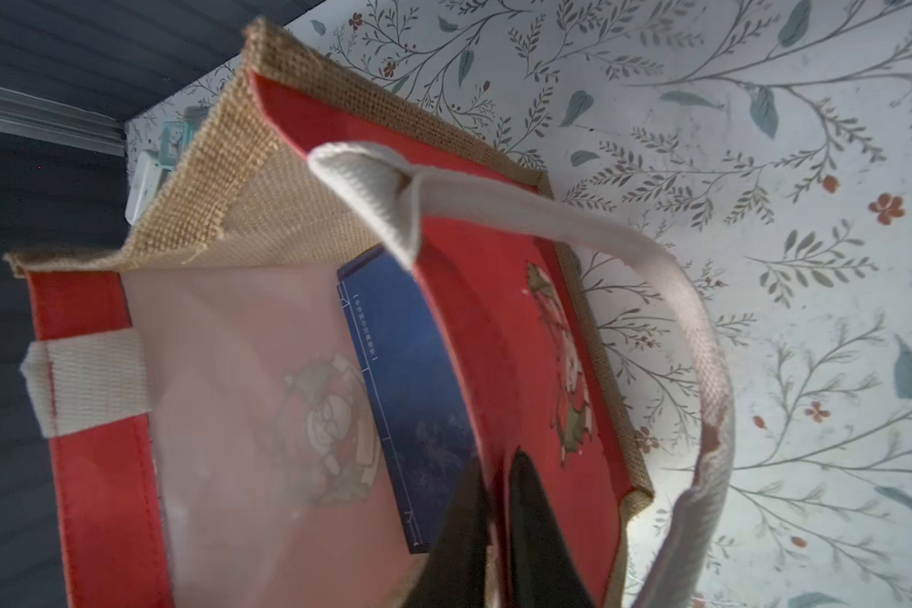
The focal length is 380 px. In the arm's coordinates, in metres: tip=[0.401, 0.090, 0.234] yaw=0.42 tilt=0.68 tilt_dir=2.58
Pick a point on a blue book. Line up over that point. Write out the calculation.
Blue book: at (410, 375)
Going straight down, the gripper lands at: (542, 441)
Offset right in the picture ≈ -0.129 m
Offset up in the picture ≈ -0.008 m (measured parallel to the ground, though from here the point appears above the landing spot)
Picture right, in the arm's axes = (cos(yaw), sin(yaw)) = (cos(0.42), sin(0.42)) = (0.913, 0.408)
Picture up, in the arm's axes = (-sin(yaw), cos(yaw)) = (-0.408, 0.913)
Move = offset right × picture right + offset up × picture up = -0.129 × (0.913, 0.408) + (-0.008) × (-0.408, 0.913) = (-0.115, -0.060) m
Target = tip + move = (0.401, 0.090) + (-0.115, -0.060) = (0.286, 0.030) m
Distance to move = √((-0.115)² + (-0.060)²) = 0.130 m
Lined up before the move (within 0.02 m)? 0.130 ≥ 0.02, so no
